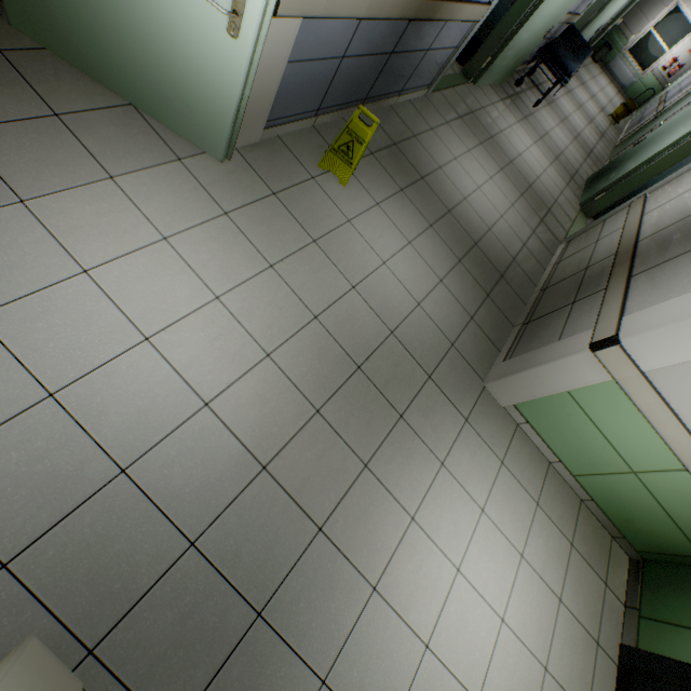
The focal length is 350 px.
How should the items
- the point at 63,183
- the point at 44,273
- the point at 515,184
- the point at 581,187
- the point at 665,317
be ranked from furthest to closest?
the point at 581,187
the point at 515,184
the point at 665,317
the point at 63,183
the point at 44,273

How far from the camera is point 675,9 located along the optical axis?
11977mm

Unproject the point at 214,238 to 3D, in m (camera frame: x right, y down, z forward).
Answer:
(-0.92, -0.75, 2.42)

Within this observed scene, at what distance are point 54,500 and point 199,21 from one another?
258 centimetres

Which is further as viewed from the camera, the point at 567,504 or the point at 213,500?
the point at 567,504

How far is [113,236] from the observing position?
6.82ft

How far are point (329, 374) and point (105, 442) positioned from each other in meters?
1.35

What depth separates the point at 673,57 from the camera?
1238 centimetres

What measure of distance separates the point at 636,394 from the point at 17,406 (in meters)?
3.71

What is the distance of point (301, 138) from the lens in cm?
325

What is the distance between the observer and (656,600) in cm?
303

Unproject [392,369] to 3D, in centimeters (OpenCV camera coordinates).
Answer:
(38, 20, 279)

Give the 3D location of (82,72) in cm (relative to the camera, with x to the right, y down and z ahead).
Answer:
(-180, -187, 237)

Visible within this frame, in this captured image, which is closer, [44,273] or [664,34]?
[44,273]

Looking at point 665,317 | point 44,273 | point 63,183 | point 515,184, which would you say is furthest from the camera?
point 515,184

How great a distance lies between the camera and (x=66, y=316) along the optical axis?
5.96ft

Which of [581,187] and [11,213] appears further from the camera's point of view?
[581,187]

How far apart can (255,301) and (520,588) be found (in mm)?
2936

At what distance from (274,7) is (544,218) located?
504 cm

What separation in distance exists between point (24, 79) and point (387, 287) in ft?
9.19

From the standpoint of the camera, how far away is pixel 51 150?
6.82ft

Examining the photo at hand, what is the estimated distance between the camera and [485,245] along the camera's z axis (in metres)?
4.23

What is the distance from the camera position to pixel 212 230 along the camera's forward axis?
243 centimetres
